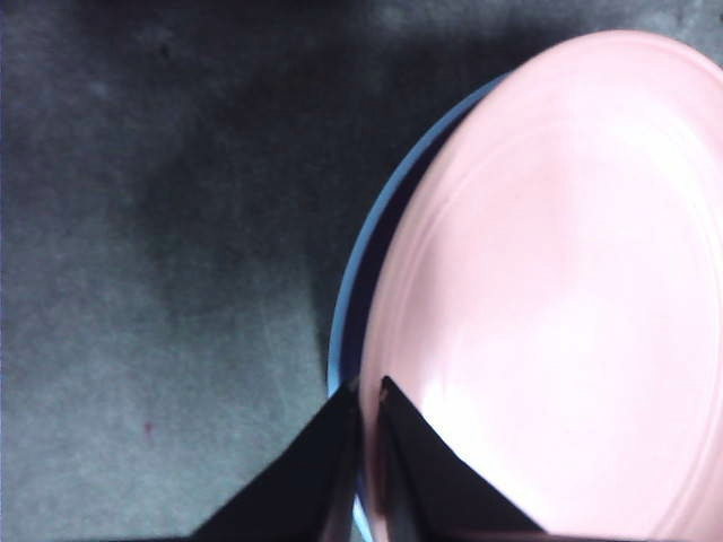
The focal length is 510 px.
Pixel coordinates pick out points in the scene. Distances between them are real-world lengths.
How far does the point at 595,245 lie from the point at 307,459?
0.416 ft

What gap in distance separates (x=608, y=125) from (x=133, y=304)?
15.4cm

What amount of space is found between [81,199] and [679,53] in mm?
178

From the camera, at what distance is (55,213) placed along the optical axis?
144 millimetres

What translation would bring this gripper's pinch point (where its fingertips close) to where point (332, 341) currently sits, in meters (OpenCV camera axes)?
(-0.013, -0.008, 0.037)

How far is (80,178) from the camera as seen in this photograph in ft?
0.477

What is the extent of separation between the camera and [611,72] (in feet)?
0.489

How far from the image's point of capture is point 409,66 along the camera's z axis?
17.2 cm

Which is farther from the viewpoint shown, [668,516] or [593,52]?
[668,516]

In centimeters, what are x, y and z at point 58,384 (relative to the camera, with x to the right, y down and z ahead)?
(-8.9, 3.2, 14.7)

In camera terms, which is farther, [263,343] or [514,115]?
[263,343]

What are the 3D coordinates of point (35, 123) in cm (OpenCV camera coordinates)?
(-9.2, -4.1, 14.1)

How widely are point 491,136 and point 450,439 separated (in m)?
0.085

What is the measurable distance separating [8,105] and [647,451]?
0.236 m

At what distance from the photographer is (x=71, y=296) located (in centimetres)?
14.6

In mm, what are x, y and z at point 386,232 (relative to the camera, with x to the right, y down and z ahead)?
(5, -11, 148)

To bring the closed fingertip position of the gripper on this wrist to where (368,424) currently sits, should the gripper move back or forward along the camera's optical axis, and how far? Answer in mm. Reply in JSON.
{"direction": "back", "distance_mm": 19}

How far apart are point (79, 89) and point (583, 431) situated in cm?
18.9

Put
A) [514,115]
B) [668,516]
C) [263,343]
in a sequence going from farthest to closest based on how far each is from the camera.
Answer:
[668,516] > [263,343] > [514,115]

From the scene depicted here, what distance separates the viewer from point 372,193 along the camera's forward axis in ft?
0.558

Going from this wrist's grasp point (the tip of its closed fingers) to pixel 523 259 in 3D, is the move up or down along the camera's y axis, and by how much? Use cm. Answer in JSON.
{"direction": "up", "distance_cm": 3.3}

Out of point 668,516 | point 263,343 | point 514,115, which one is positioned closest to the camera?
point 514,115

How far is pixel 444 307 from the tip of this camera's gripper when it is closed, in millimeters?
34

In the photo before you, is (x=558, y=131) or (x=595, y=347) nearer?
(x=558, y=131)

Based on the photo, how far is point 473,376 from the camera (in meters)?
0.150

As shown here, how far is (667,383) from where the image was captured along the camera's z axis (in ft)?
0.635

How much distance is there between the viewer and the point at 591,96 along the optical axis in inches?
5.99
